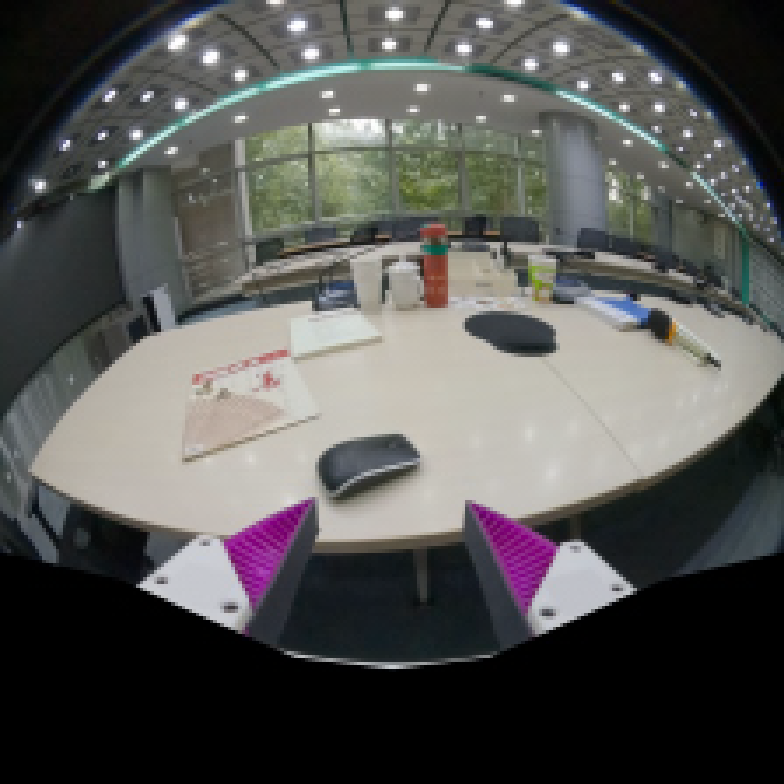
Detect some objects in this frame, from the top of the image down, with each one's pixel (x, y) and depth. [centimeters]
black chair: [474, 225], 292.5 cm
black chair: [512, 229], 303.5 cm
black chair: [404, 229], 281.1 cm
black chair: [323, 232], 405.1 cm
black chair: [362, 236], 283.9 cm
red bottle: [435, 239], 69.8 cm
black chair: [596, 239], 288.0 cm
black chair: [624, 246], 307.5 cm
black chair: [267, 250], 423.4 cm
white cup: [365, 271], 71.8 cm
white mug: [404, 278], 73.7 cm
white notebook: [313, 334], 65.5 cm
black mouse pad: [512, 334], 58.8 cm
magazine: [243, 400], 45.7 cm
black computer mouse: [355, 467], 29.4 cm

